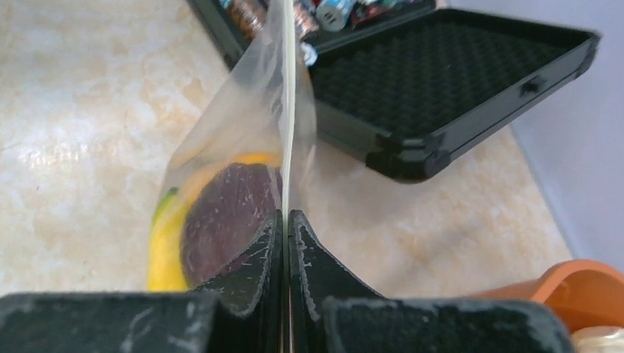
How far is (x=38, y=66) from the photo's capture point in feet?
1.274

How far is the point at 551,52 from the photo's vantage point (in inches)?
18.10

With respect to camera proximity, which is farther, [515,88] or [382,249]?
[382,249]

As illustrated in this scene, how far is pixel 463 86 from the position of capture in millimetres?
412

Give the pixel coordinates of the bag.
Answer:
(231, 138)

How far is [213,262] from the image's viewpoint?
205 mm

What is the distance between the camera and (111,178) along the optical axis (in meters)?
0.378

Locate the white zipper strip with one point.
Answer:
[289,80]

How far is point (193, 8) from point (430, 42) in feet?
1.008

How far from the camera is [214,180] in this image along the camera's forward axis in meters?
0.230

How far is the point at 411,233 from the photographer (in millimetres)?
481

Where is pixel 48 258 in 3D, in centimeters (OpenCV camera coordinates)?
(-23.3, 7.2, 33.6)

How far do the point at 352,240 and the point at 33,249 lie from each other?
312 millimetres

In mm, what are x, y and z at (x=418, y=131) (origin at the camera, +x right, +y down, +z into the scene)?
(92, -39, 344)

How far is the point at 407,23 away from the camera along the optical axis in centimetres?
52.9

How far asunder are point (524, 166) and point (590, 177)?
3.24 inches

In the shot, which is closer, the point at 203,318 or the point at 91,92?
the point at 203,318

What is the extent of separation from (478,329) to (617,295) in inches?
16.02
